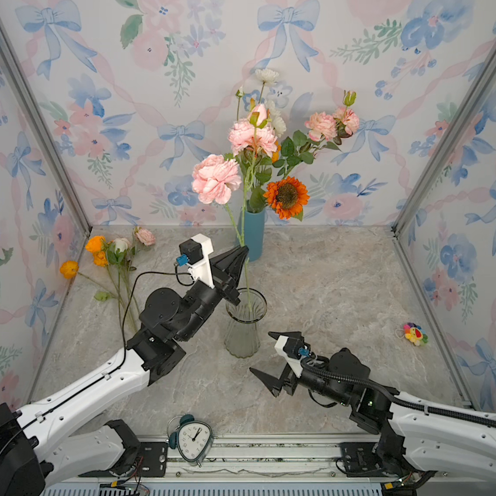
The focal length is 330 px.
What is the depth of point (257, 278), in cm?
109.0
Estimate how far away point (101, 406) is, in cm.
48.3
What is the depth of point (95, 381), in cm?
48.1
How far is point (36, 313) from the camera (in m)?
0.95
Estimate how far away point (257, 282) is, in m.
1.08
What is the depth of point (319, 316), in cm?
100.4
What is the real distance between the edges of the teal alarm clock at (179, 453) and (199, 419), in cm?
8.0
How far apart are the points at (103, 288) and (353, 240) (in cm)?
89.0
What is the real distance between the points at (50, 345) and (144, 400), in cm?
36.6
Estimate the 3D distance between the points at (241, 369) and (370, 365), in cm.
36.0
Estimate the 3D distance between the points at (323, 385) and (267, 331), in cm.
32.5
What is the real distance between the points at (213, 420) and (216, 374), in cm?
11.6
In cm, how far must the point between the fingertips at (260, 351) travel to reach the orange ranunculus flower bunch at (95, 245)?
69.1
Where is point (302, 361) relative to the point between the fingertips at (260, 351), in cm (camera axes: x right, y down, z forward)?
8.1, 0.4, -6.4
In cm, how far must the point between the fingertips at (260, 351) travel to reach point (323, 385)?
15.4
